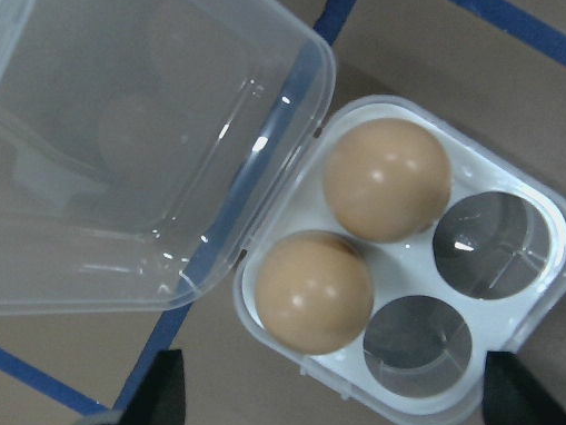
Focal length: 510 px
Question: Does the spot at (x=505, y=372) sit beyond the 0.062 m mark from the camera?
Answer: Yep.

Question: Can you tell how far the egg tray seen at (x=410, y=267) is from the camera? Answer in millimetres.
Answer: Approx. 192 mm.

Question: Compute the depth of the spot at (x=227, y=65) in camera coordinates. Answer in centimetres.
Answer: Approx. 20.9 cm.

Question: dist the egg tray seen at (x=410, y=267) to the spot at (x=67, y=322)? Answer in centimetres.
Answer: Approx. 15.7 cm.

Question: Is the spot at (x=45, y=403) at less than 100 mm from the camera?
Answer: Nope.

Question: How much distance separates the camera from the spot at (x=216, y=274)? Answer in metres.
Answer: Approx. 0.227 m.

